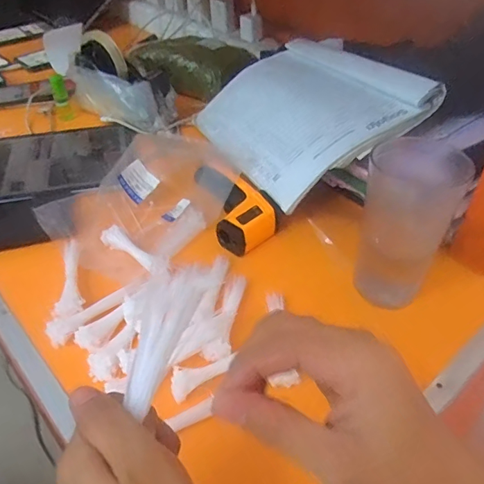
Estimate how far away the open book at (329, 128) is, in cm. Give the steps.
Opposite edges: (273, 199), (442, 83)
Real size ≈ 26.9 cm
Size in pixels = √((442 - 273)² + (199 - 83)²) = 205 px
Focal length ≈ 470 px
Distance from the camera = focal length · real size / size in pixels = 470 · 26.9 / 205 = 61.7 cm
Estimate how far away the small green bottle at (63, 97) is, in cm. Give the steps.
Opposite edges: (55, 73), (67, 120)
Real size ≈ 7.6 cm
Size in pixels = √((67 - 55)² + (120 - 73)²) = 49 px
Distance from the camera = focal length · real size / size in pixels = 470 · 7.6 / 49 = 72.9 cm
